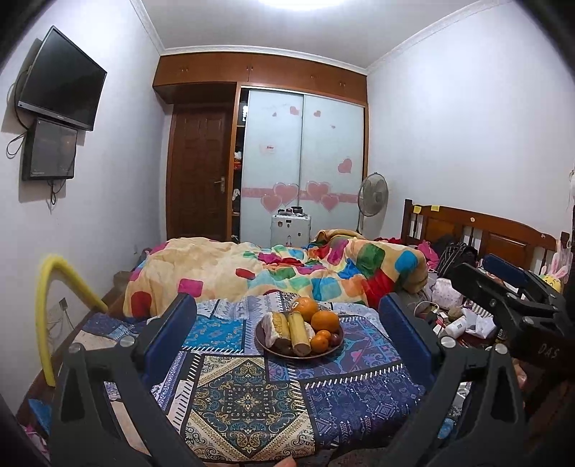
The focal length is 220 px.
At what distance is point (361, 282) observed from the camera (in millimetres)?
842

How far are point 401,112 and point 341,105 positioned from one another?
78.3cm

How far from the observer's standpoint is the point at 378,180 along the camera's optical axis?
1.947 meters

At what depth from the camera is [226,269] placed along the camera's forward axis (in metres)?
0.868

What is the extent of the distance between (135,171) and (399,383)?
8.043ft

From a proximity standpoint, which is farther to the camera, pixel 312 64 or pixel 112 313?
pixel 312 64

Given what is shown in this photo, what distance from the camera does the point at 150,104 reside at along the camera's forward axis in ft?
5.944

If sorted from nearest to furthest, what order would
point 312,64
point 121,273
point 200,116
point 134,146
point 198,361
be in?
point 198,361
point 121,273
point 134,146
point 312,64
point 200,116

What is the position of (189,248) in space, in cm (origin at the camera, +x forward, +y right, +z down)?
(93.4, -44.8, 7.3)

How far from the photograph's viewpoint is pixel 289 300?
0.676 m

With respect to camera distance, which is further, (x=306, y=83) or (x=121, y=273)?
(x=306, y=83)

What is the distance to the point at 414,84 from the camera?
144.3 cm

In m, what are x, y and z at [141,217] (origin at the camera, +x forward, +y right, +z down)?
(2.003, -1.589, -0.160)

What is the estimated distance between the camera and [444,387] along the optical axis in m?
0.043

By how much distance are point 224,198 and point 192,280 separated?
213.4cm

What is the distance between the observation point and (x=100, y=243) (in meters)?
1.211

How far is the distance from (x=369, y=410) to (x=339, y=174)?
93.48 inches

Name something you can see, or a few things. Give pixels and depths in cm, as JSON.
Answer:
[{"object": "small dark purple fruit", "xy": [335, 338], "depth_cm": 40.2}, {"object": "round dark-brown plate", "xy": [266, 346], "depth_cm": 38.8}, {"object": "patterned patchwork cloth", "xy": [248, 399], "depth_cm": 27.0}]
